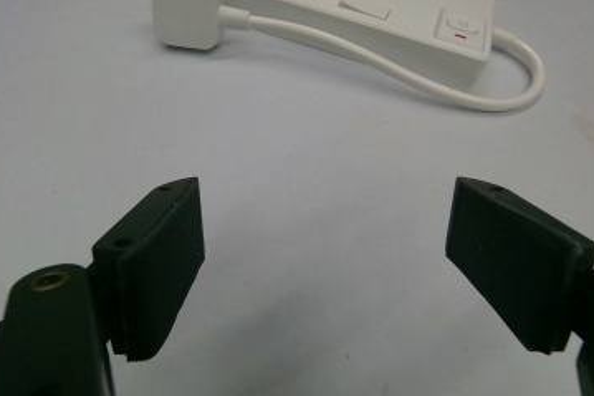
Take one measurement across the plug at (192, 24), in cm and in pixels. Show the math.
Physical size ≈ 3.6 cm
Endpoints: (154, 24), (219, 24)
Size in pixels = 219 - 154 = 65 px
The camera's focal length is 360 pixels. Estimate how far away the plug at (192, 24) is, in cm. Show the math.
Depth = focal length × physical size / size in pixels = 360 × 3.6 / 65 = 19.9 cm
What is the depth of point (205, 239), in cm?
14.4
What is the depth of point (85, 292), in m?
0.064
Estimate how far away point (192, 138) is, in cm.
17.4
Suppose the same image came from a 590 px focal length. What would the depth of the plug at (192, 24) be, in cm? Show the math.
Depth = focal length × physical size / size in pixels = 590 × 3.6 / 65 = 32.7 cm
